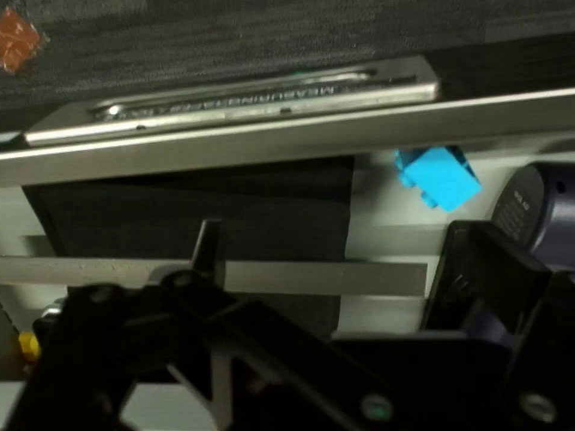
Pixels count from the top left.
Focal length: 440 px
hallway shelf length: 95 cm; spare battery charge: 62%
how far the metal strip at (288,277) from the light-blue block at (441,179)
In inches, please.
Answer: About 4.2 inches
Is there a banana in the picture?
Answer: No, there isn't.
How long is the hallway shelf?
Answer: The hallway shelf is 95 cm long.
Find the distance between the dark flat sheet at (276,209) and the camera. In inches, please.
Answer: About 10.5 inches
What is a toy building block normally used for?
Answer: Building things in play.
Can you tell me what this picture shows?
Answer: A dim close-up view past a dark gripper shows metal strips, a bright blue block, a dark flat panel and some dark objects on a pale surface.
